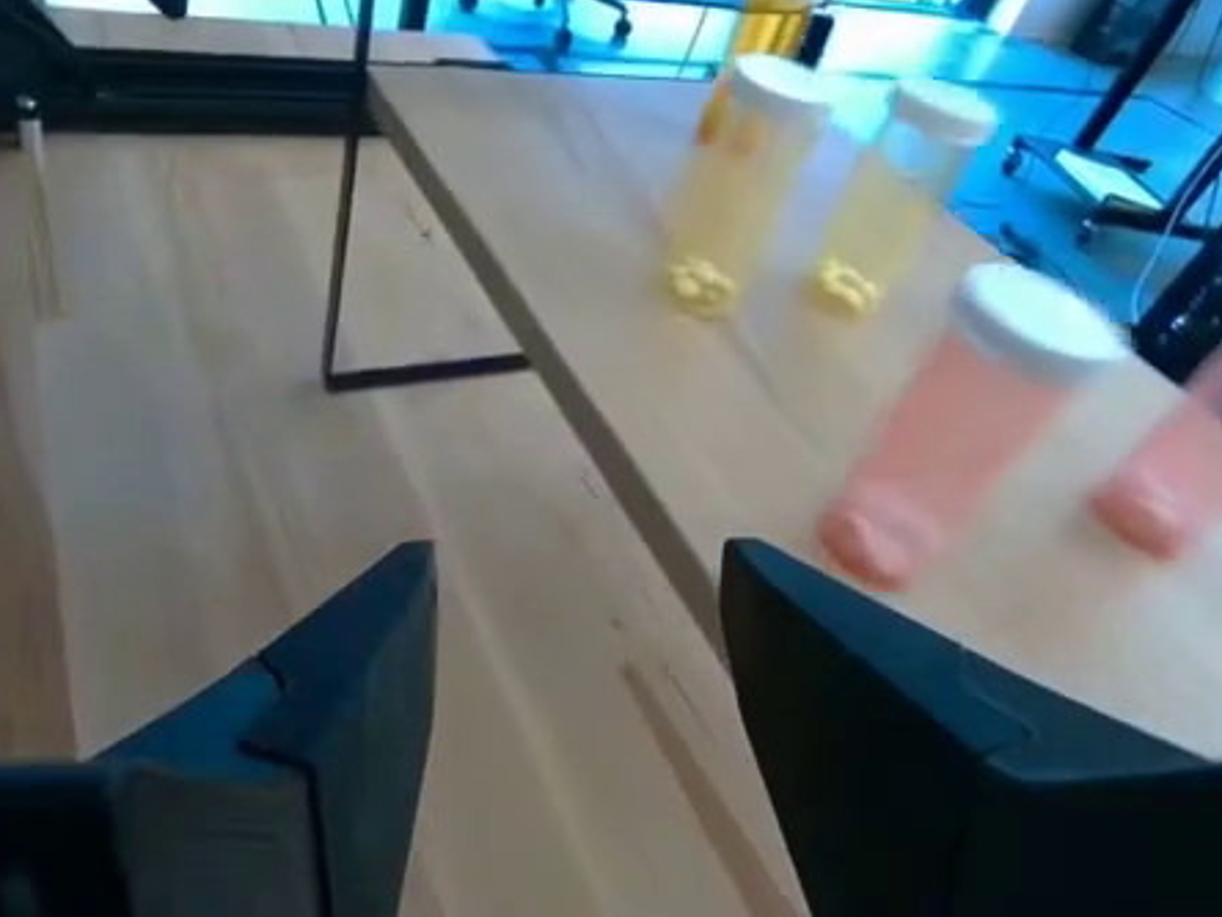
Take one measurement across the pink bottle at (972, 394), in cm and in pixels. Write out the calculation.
Actual size ≈ 6.4 cm
Edge pixels: (830, 550), (1066, 292)
Size in pixels = √((1066 - 830)² + (550 - 292)²) = 350 px
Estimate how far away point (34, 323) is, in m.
0.389
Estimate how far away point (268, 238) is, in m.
0.478
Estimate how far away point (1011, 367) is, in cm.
14.2
